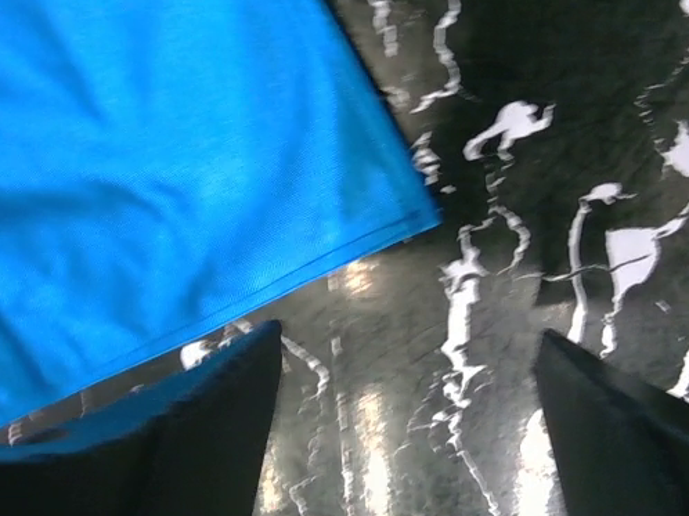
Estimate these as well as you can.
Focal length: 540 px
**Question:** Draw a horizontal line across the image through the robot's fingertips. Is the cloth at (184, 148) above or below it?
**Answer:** In the image, the cloth at (184, 148) is above the robot's fingertips.

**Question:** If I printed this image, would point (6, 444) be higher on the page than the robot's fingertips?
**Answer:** No.

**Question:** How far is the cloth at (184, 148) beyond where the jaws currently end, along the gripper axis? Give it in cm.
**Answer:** About 5.3 cm along the axis.

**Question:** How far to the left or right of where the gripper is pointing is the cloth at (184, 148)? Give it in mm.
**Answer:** Should be 66 mm left.

